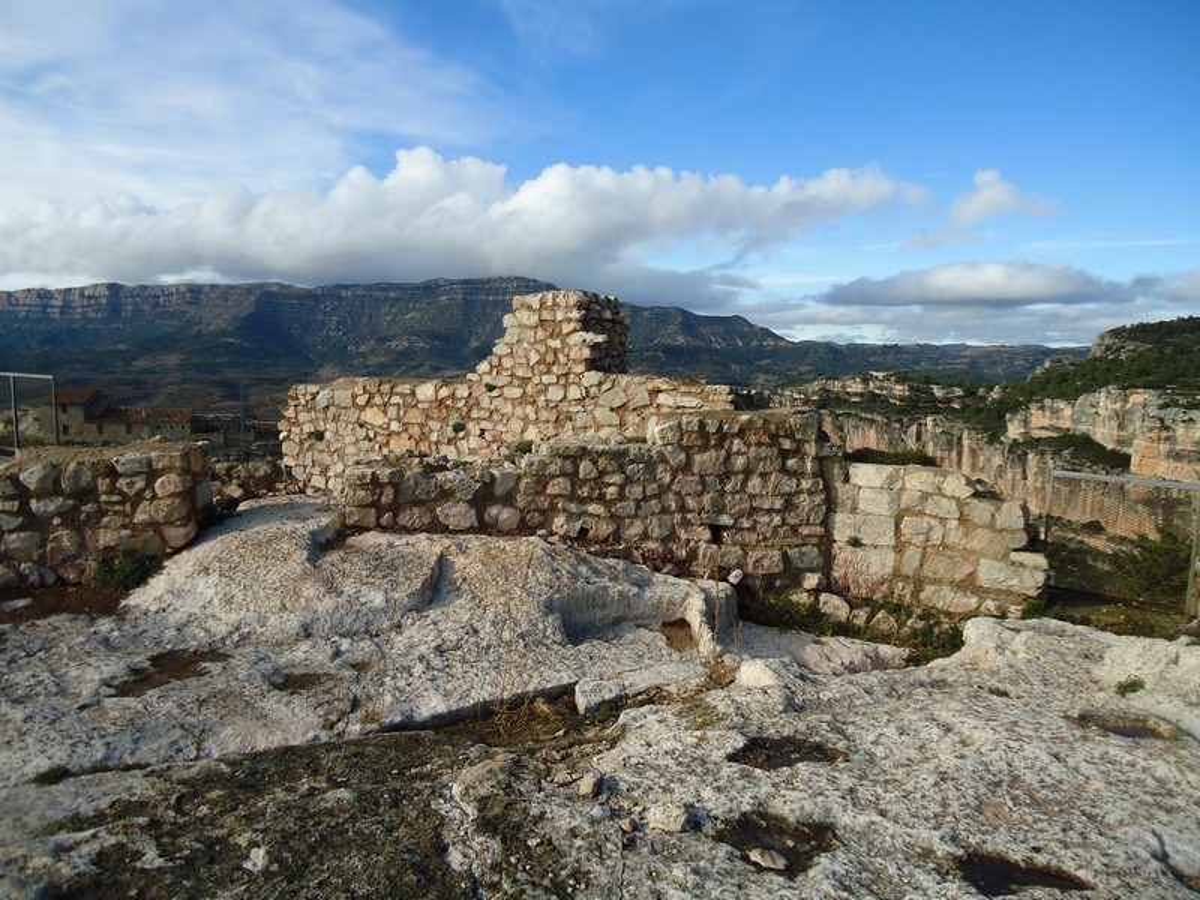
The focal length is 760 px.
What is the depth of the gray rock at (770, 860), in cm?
284.4
